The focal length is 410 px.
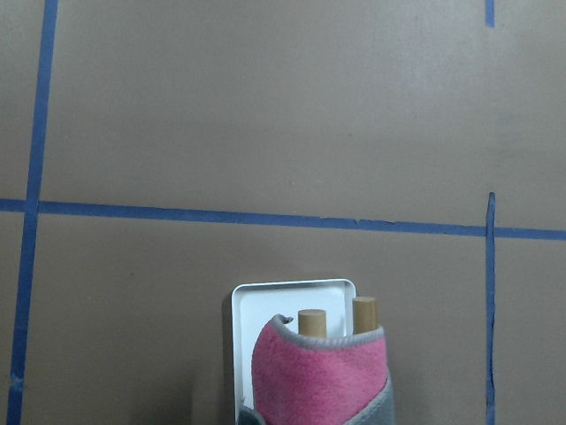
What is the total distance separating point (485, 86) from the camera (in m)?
0.405

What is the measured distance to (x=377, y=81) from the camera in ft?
1.262

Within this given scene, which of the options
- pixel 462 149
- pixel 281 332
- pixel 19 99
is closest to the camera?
pixel 281 332

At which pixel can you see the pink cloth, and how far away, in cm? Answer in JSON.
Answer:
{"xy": [324, 375], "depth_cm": 22.0}

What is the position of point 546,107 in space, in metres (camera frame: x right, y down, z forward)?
(0.267, -0.109, 0.416)

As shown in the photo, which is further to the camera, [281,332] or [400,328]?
[400,328]

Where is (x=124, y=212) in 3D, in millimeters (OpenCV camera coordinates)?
(-130, -2, 336)

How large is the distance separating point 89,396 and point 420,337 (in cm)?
28.2

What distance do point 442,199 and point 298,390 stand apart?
243 millimetres

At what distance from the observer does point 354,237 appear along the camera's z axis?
0.369 m

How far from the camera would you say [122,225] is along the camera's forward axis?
33.5 cm

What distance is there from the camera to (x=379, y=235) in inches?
14.70

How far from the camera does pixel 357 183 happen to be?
373 millimetres

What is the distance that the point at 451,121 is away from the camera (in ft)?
1.296

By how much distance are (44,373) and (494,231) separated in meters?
0.409

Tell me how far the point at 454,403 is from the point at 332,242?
0.185 metres

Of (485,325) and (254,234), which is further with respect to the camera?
(485,325)

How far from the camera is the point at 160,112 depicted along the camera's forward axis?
1.139 feet
